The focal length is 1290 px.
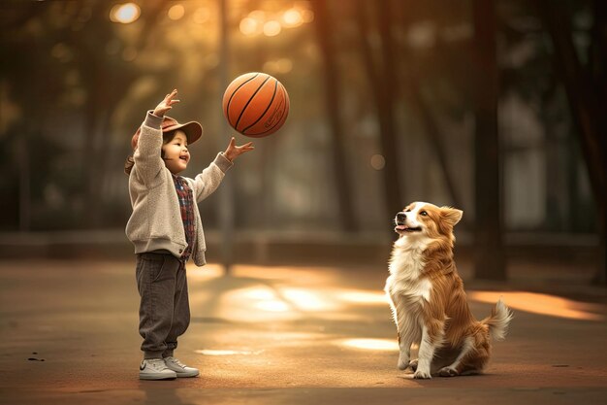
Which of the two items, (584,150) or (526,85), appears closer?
(584,150)

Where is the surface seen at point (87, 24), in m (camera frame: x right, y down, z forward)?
(-6.79, -5.59, 40.47)

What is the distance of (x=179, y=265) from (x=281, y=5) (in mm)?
29977

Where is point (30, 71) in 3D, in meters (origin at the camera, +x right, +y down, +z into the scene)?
(-8.16, -3.91, 38.41)

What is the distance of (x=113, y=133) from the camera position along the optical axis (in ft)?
160

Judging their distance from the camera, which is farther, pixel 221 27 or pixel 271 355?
pixel 221 27

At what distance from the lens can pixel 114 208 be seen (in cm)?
4919

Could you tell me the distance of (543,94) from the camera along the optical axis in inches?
1233

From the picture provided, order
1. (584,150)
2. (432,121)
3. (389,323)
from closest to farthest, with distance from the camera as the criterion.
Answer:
(389,323) → (584,150) → (432,121)

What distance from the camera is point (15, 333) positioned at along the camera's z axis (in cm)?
1399

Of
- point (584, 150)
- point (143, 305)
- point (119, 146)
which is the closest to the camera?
point (143, 305)

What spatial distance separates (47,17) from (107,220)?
10803 millimetres

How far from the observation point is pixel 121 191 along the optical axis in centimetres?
5038

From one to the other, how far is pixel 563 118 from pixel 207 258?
10.0 meters

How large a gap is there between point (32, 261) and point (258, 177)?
26606 mm

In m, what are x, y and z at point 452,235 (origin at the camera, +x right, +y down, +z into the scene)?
(1.19, 0.26, 10.30)

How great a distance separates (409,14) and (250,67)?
1157 cm

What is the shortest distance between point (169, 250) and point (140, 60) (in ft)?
117

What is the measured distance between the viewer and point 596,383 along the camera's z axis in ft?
32.4

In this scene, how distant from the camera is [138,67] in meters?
44.5

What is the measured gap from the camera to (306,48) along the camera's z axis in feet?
149

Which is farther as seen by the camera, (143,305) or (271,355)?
(271,355)

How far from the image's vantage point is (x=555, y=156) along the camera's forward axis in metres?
33.5
